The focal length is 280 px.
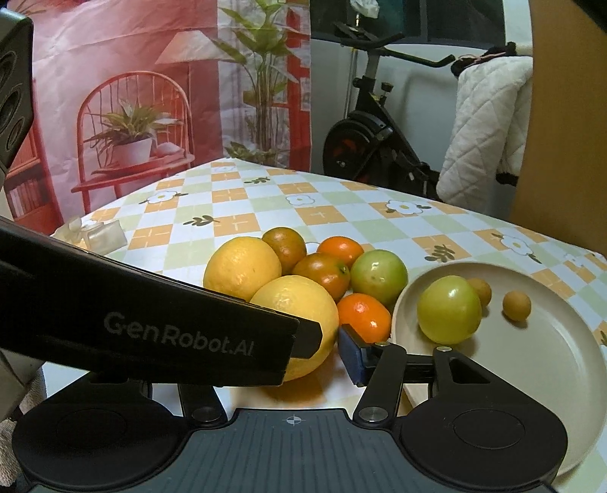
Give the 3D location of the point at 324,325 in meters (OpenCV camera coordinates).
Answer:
(0.016, 0.029, 0.136)

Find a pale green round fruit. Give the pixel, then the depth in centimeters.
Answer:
(378,277), 19.1 centimeters

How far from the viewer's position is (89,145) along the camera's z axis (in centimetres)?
69.1

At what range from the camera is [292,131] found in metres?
1.063

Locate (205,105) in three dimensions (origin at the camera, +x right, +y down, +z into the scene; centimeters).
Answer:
(-30.3, -55.9, 84.7)

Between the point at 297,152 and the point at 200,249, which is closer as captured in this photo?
the point at 200,249

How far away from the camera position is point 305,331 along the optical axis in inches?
4.92

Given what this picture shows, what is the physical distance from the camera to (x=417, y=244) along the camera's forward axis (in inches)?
11.85

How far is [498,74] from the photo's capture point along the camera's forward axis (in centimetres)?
45.9

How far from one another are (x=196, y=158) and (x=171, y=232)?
722 millimetres

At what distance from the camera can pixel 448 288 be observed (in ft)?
0.535

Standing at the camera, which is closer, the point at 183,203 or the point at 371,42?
the point at 183,203

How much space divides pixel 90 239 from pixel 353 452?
34.9 cm

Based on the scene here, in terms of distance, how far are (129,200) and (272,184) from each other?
0.853 ft

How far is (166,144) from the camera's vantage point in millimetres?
848

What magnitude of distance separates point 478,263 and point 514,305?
5.3cm

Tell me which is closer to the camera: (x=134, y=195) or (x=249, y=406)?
(x=249, y=406)

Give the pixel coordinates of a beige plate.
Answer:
(550, 341)

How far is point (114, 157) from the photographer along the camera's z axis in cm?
76.7
